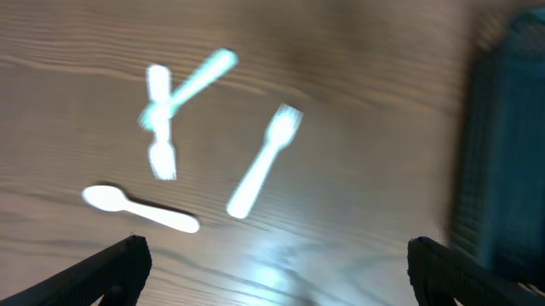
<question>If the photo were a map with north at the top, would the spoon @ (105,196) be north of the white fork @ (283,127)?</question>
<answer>no</answer>
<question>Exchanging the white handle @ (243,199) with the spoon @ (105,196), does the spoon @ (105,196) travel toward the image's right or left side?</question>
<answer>right</answer>
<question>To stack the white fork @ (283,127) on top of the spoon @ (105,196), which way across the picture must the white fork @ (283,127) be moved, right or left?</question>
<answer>left</answer>
